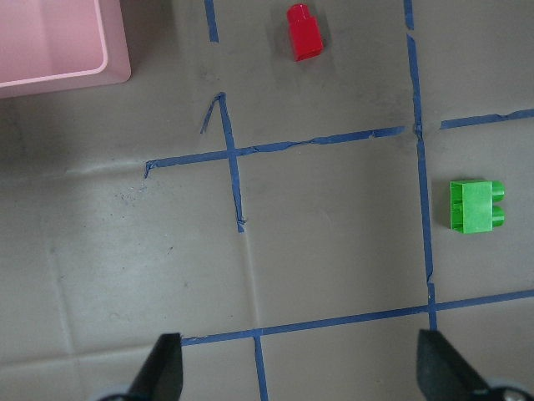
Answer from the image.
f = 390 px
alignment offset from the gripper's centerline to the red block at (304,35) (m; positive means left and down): (-0.028, -0.220)
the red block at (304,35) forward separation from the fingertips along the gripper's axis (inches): 11.9
